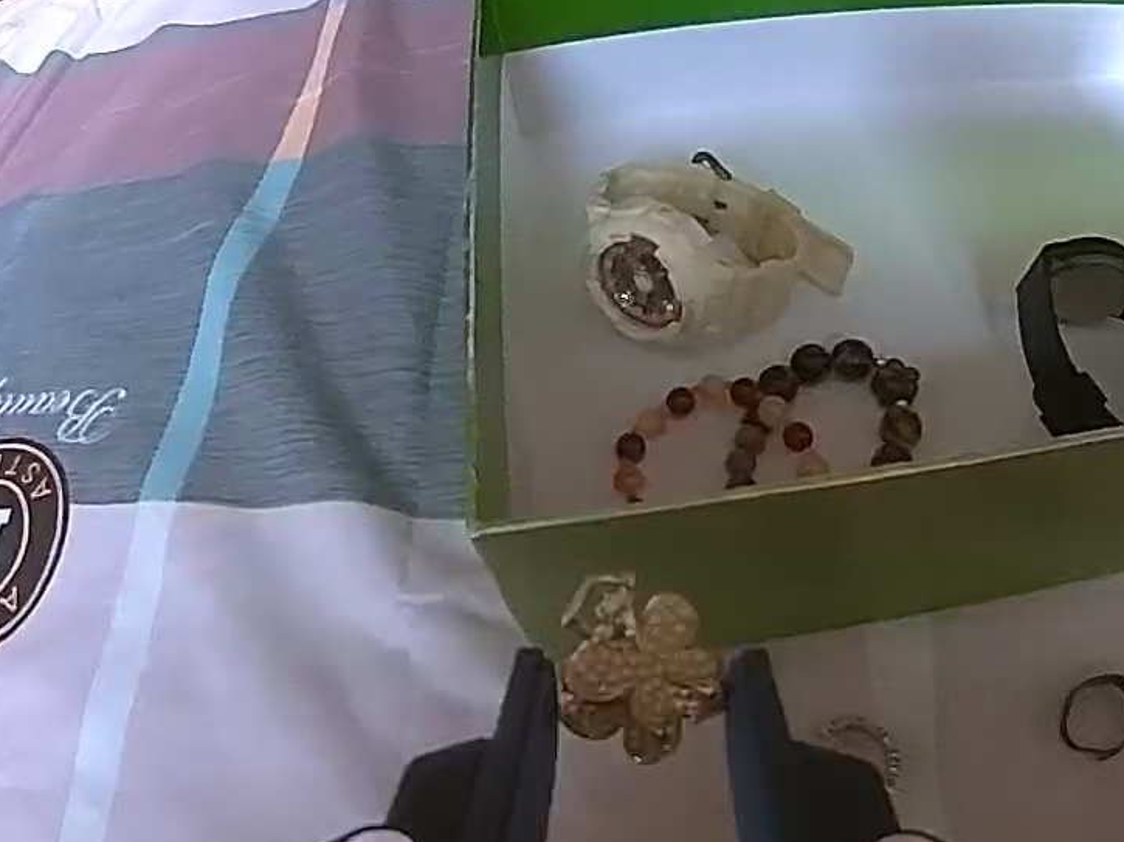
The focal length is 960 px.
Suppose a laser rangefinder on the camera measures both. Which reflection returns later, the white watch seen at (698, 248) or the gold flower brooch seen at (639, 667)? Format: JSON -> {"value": "the white watch"}
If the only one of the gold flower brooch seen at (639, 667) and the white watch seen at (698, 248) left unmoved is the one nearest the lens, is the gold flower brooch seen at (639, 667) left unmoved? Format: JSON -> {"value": "yes"}
